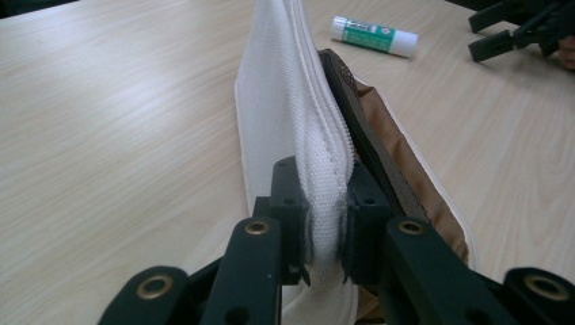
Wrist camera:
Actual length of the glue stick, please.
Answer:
Somewhere around 9.7 centimeters.
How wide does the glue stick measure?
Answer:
roughly 2.5 centimeters
